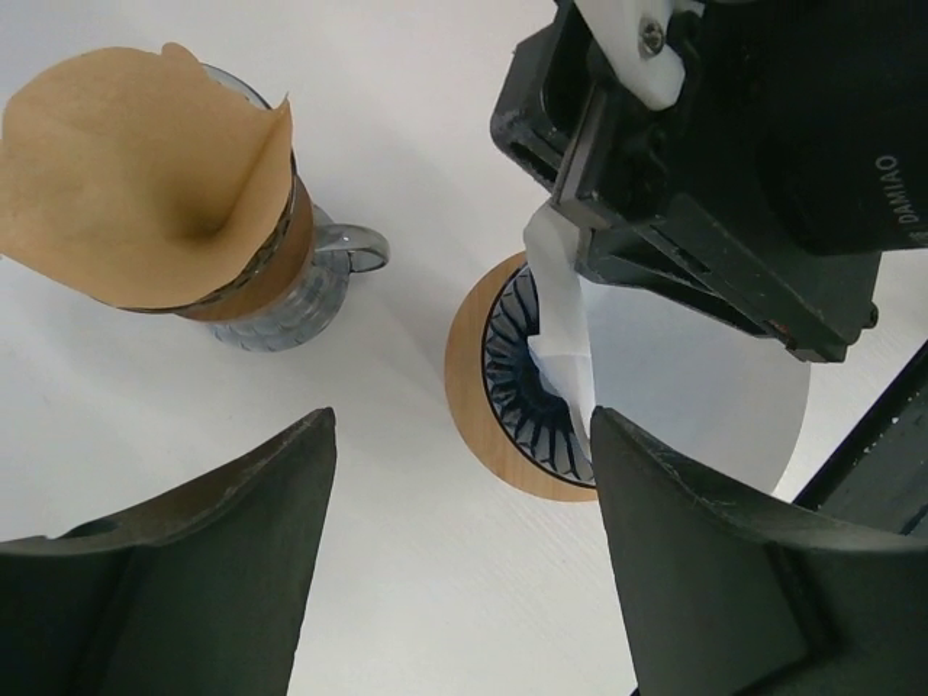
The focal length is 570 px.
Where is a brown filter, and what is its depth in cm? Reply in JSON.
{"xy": [147, 180], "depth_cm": 25.8}
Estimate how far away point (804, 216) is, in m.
0.106
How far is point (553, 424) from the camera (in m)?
0.210
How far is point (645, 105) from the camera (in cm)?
9.2
